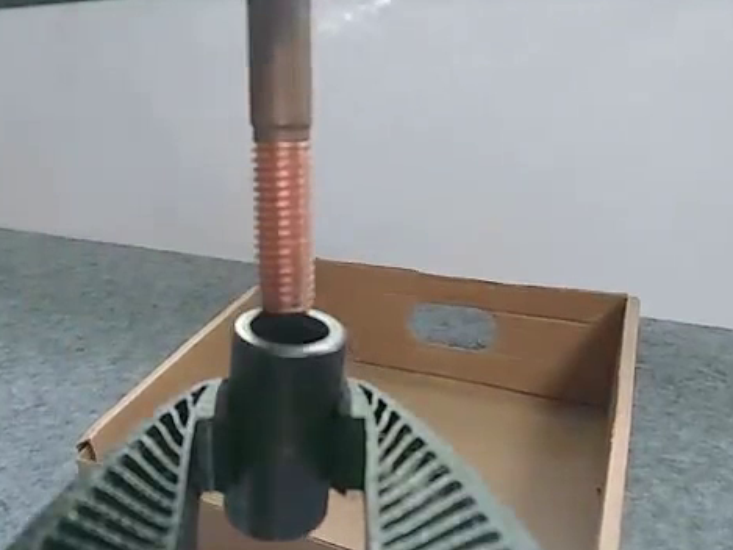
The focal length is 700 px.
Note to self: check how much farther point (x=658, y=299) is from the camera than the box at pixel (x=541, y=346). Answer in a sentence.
The extra depth of point (x=658, y=299) over the box at pixel (x=541, y=346) is 3.6 inches.
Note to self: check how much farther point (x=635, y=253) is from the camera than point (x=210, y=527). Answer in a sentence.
The extra depth of point (x=635, y=253) over point (x=210, y=527) is 9.0 inches.
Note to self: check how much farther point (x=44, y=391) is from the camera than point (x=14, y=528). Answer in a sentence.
The extra depth of point (x=44, y=391) over point (x=14, y=528) is 3.7 inches.
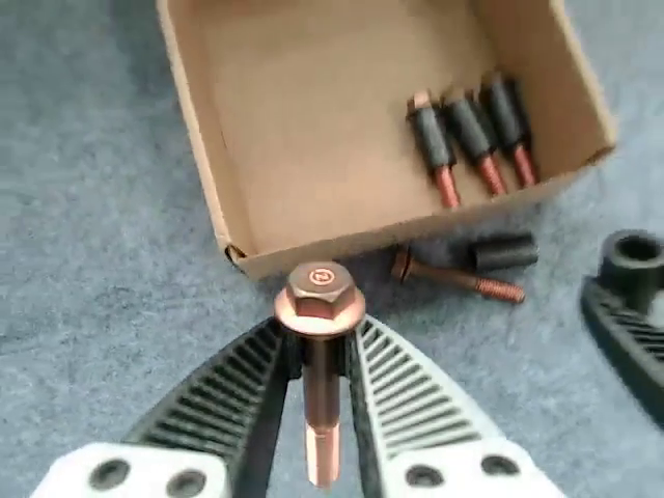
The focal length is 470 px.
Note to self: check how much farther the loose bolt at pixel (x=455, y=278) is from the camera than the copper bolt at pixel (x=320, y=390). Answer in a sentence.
The extra depth of the loose bolt at pixel (x=455, y=278) over the copper bolt at pixel (x=320, y=390) is 4.8 inches.
